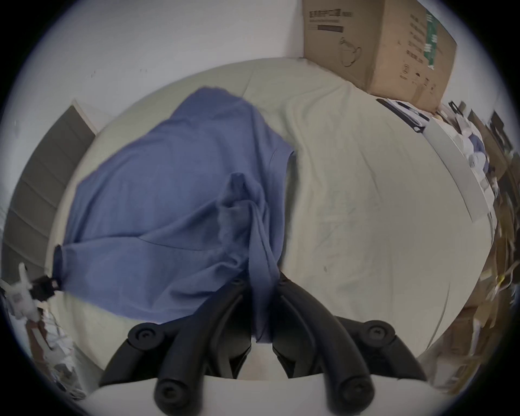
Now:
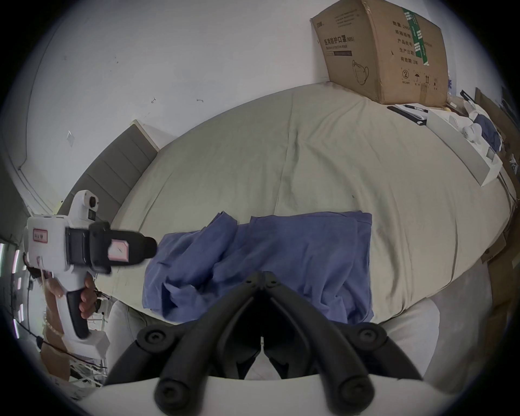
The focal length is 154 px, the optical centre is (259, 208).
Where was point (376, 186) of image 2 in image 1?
[369, 247]
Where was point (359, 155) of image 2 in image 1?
[347, 176]
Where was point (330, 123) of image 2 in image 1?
[301, 110]
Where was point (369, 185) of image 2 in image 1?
[359, 245]
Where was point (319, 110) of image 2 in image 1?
[287, 88]
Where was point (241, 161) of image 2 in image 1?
[158, 167]
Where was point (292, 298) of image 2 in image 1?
on the gripper
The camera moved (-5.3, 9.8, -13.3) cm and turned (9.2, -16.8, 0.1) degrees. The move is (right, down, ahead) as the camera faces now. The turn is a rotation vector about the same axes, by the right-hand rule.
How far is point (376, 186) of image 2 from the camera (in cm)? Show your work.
Match in image 1: (369, 247)
Lens distortion: too large to triangulate
Depth ~ 22.1 cm
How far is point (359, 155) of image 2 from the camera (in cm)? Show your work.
Match in image 1: (347, 176)
Lens distortion: too large to triangulate
Depth ~ 27.5 cm
